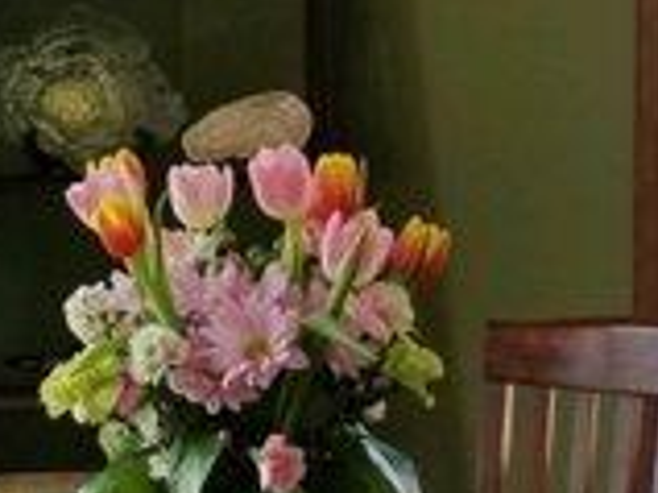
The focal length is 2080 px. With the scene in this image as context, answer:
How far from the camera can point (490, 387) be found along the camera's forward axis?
2209 mm

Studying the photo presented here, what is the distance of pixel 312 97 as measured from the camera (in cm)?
323

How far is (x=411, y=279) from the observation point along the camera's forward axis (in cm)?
134

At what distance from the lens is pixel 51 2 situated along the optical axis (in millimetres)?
3386

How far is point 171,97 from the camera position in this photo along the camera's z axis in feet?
10.5

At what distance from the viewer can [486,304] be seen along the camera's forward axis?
317cm

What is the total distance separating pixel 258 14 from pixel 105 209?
7.23ft

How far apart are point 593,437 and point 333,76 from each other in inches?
48.9

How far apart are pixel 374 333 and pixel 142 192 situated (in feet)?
0.55

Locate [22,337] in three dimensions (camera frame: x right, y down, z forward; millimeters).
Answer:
(-504, 150, 3394)

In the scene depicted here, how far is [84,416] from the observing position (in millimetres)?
1284

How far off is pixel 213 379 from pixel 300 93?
215 cm

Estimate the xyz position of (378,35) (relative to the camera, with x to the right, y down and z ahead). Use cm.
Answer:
(8, -33, 331)

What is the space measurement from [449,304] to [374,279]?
1929 millimetres

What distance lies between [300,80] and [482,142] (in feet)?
1.22

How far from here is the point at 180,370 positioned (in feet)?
4.08

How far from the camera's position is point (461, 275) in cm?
320

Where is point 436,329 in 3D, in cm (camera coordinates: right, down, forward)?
(17, 13, 325)
